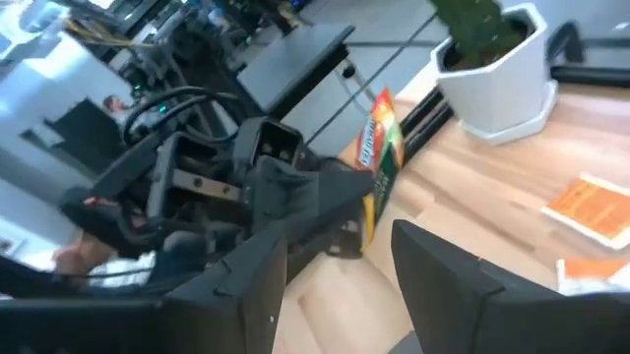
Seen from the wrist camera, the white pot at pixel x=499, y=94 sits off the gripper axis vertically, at 1.5 cm up.
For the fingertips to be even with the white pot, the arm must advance 32.1 cm.
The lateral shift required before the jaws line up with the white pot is 22.8 cm right.
